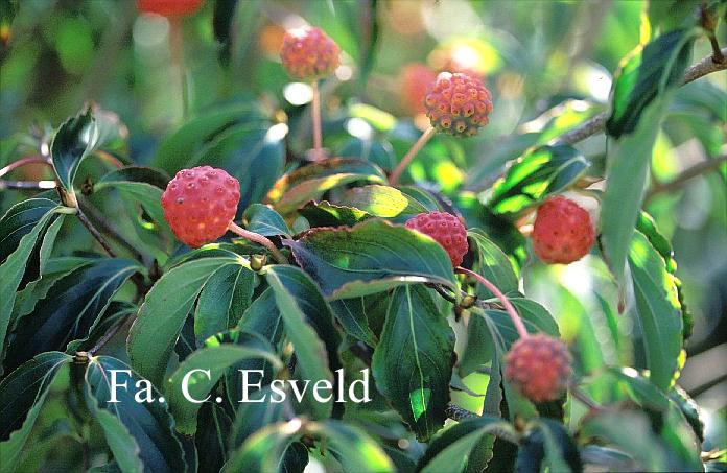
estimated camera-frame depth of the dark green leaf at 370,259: 35 cm
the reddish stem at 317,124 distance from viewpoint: 44 cm
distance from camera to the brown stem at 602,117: 42 cm
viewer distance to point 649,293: 39 cm
